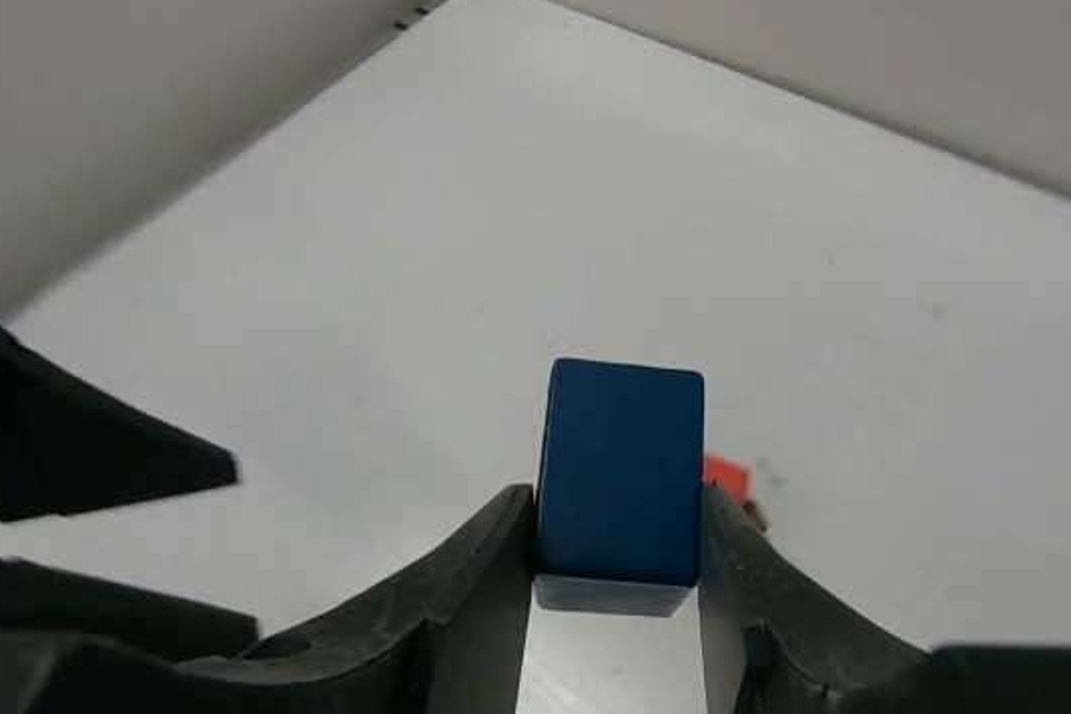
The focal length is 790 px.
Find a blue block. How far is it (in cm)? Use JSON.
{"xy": [620, 470], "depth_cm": 14.1}
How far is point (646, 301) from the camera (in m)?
0.560
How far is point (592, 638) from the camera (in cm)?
43.7
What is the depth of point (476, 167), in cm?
65.3
